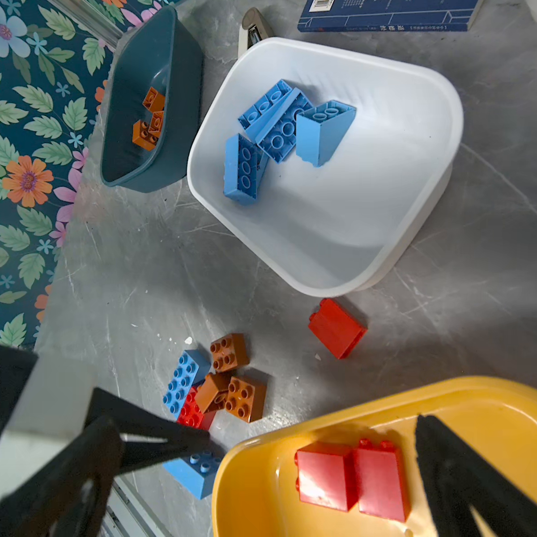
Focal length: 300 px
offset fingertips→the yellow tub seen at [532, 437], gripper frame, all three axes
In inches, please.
6 right, 3 down, 2 forward
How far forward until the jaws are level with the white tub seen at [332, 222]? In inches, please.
8
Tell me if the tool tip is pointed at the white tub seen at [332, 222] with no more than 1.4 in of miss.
No
